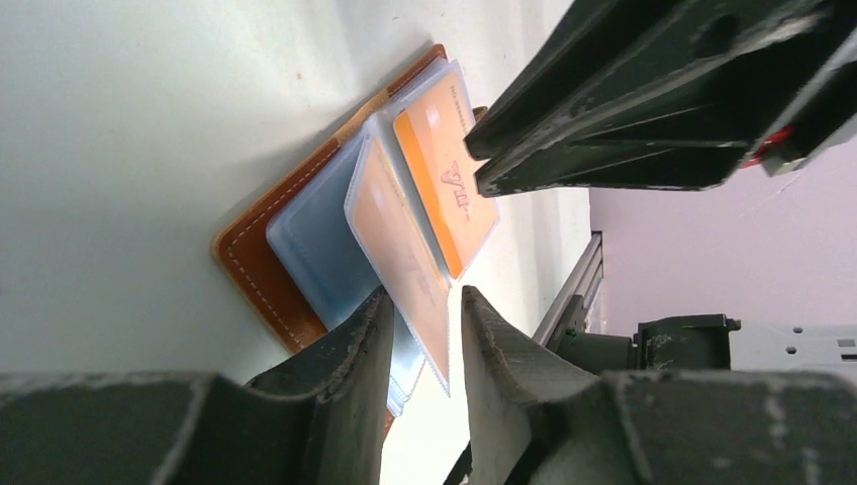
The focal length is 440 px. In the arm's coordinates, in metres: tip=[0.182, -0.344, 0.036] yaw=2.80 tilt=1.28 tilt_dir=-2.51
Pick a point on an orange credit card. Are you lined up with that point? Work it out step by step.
Orange credit card: at (433, 125)
Going straight down, the gripper lands at: (354, 293)
Error right in the picture ≈ 0.034 m
Error up in the picture ≈ 0.071 m
Picture right, in the arm's axes = (cos(yaw), sin(yaw)) = (cos(2.80), sin(2.80)) = (-0.942, 0.335)
Picture up, in the arm's axes = (-sin(yaw), cos(yaw)) = (-0.335, -0.942)
Move = error right * picture right + error up * picture up = 0.034 * (-0.942, 0.335) + 0.071 * (-0.335, -0.942) = (-0.056, -0.055) m
Target = tip + move = (0.182, -0.344) + (-0.056, -0.055) = (0.126, -0.399) m
Distance to move = sqrt((-0.056)^2 + (-0.055)^2) = 0.078 m
Lined up (within 0.02 m)? 0.078 >= 0.02, so no
